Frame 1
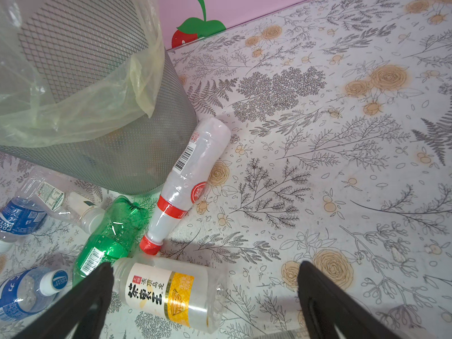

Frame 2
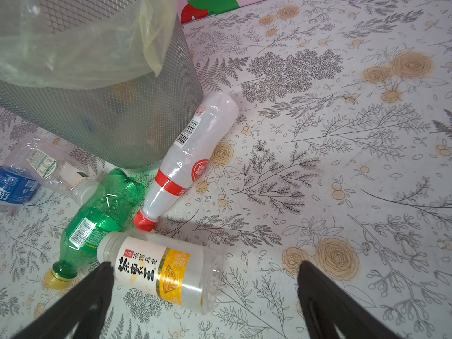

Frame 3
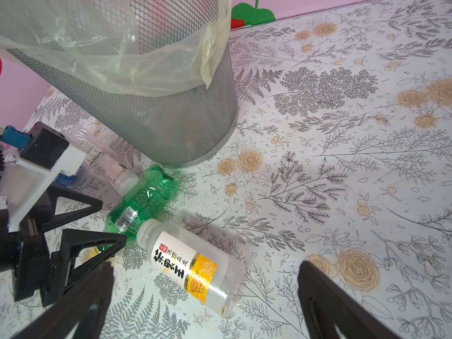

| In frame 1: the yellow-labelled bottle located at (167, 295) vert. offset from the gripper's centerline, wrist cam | 5 inches down |
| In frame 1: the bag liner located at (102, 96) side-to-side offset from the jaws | 3 inches to the left |
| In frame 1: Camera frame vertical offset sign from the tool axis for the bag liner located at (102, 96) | up |
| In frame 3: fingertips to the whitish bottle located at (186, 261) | 6 inches |
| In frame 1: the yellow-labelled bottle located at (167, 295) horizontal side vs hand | left |
